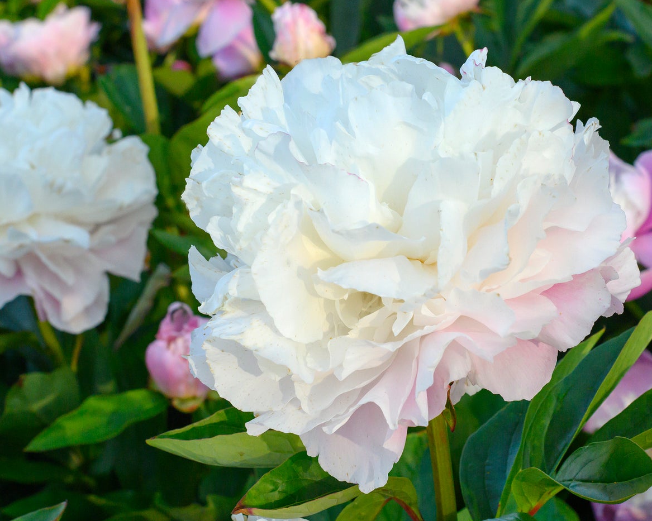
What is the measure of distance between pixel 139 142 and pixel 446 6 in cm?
44

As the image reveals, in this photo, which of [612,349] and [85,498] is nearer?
[612,349]

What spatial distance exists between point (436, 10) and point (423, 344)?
78cm

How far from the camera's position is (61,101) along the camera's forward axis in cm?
90

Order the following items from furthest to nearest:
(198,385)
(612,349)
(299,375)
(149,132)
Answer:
(149,132) → (198,385) → (612,349) → (299,375)

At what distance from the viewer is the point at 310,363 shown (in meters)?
0.43

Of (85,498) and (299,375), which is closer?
(299,375)

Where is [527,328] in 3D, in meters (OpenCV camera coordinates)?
(0.08, 0.03, 0.42)

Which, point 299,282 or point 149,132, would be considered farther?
point 149,132

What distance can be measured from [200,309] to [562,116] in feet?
0.58

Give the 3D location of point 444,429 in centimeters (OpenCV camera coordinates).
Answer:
(6, 8, 49)

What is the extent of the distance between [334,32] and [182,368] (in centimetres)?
55

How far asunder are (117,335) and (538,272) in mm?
654

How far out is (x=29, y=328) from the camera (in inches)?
39.5

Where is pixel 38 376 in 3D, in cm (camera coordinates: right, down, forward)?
(-23, 9, 84)

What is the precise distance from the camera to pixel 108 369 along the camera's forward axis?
89 cm

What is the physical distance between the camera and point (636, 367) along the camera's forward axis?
0.81m

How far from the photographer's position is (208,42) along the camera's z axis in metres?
1.13

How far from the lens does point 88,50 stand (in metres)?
1.33

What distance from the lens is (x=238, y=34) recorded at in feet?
3.79

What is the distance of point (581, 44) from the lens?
1021mm

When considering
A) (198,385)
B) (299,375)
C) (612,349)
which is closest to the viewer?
(299,375)

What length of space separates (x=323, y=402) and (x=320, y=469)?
8 centimetres
